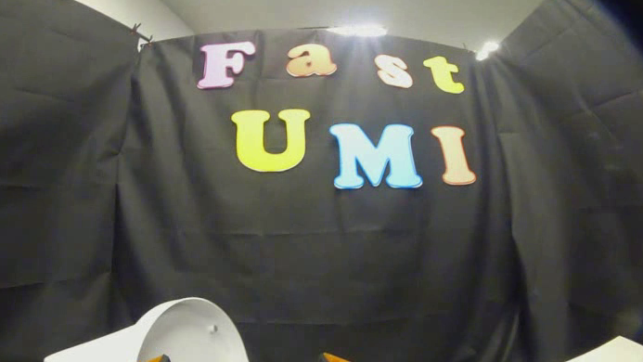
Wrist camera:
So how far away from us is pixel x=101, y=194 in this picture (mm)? 983 mm
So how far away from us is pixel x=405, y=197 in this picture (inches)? 45.7 in
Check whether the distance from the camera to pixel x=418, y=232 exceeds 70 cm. yes
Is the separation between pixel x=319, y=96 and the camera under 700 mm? no
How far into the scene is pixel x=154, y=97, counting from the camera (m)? 1.251 m
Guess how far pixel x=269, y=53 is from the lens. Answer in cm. 148.3 cm
